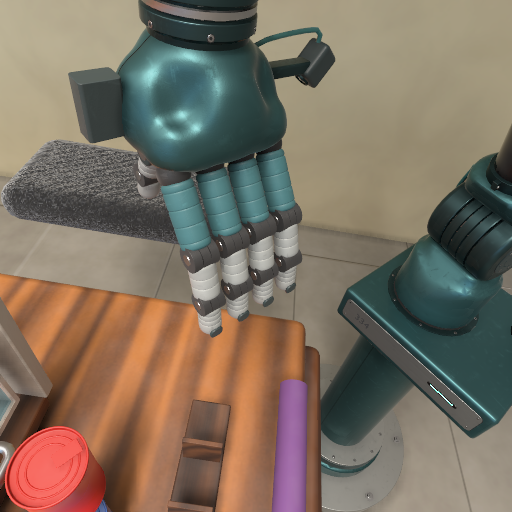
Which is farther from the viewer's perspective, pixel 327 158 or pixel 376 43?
pixel 327 158

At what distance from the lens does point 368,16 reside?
4.432 feet

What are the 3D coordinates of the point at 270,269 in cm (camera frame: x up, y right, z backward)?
(-0.9, 1.0, -26.4)

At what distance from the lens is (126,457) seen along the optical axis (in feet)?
1.743

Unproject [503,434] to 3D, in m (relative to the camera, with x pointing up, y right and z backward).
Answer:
(-0.658, 0.913, -1.412)

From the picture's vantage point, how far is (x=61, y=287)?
2.327 feet

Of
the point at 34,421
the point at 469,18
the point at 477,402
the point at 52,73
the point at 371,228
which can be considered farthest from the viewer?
the point at 371,228

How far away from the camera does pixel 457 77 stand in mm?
1463

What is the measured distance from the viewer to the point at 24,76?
5.383ft

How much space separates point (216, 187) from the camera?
22.1 cm

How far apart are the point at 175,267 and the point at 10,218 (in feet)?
2.788

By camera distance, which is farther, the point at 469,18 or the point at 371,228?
the point at 371,228

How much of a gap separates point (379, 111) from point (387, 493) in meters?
1.399

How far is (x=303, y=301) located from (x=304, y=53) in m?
1.507

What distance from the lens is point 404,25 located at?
1359 mm

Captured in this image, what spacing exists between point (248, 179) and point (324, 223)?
6.098 ft

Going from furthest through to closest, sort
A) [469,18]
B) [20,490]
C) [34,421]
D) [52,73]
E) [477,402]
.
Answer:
[52,73]
[469,18]
[477,402]
[34,421]
[20,490]

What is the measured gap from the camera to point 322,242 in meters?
2.002

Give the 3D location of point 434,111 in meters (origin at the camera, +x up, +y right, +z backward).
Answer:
(0.590, 0.729, -1.564)

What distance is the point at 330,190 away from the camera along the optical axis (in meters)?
1.895

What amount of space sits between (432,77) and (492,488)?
1480 millimetres

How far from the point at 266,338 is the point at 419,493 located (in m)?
0.977
